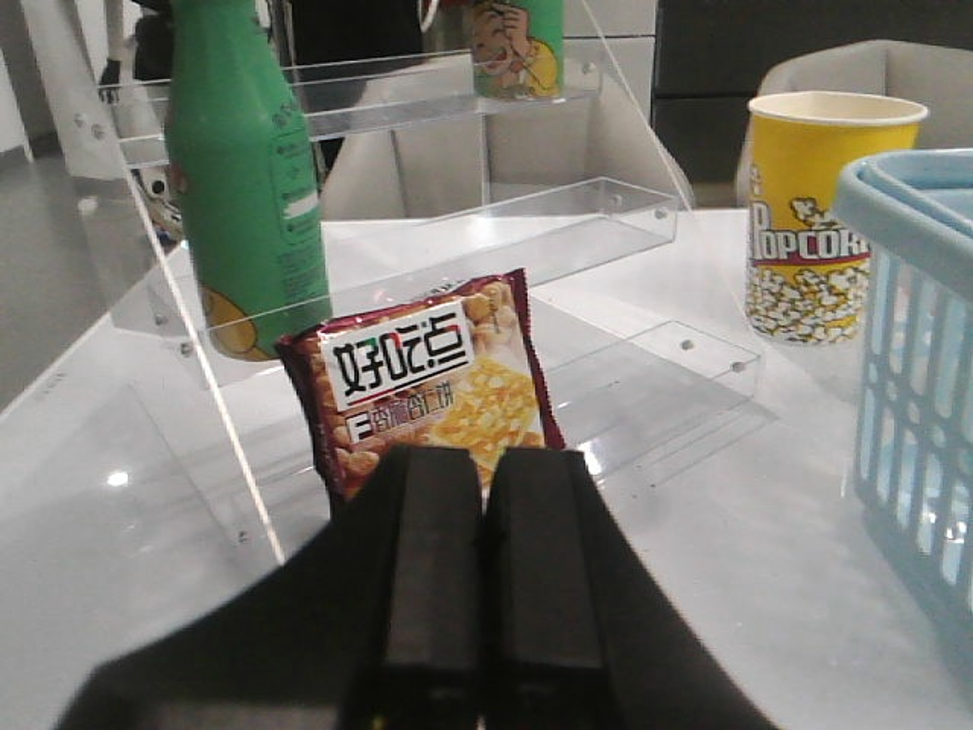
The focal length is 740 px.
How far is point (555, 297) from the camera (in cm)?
70.4
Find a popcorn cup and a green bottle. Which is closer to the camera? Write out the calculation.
Popcorn cup: at (806, 262), depth ≈ 56.5 cm
Green bottle: at (240, 158), depth ≈ 33.7 cm
Compare the depths: 33.7 < 56.5
Answer: green bottle
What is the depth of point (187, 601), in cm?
37.1
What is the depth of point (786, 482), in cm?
44.2
